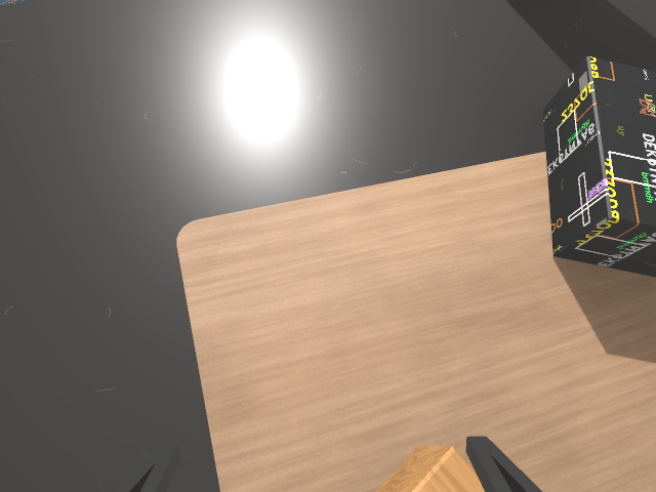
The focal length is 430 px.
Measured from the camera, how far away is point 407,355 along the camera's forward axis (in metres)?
0.153

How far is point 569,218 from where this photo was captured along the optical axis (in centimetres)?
17.0

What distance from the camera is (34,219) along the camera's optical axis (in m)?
0.157

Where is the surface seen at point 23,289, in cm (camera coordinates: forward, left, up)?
(14.6, 10.4, -1.5)

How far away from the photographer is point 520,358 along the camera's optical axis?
0.517ft

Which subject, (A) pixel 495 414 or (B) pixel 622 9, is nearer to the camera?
(A) pixel 495 414

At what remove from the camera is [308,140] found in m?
0.187

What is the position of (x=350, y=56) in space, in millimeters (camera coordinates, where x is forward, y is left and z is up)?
(211, -11, 93)

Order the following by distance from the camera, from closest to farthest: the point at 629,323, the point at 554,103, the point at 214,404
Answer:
1. the point at 214,404
2. the point at 629,323
3. the point at 554,103

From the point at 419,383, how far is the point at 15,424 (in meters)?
0.128

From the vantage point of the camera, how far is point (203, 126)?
183mm

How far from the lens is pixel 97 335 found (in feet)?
0.470

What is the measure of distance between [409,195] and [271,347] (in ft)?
0.278

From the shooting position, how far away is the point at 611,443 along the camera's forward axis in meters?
0.149

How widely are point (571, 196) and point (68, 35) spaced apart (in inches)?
9.00

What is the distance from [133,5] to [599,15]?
0.254 m
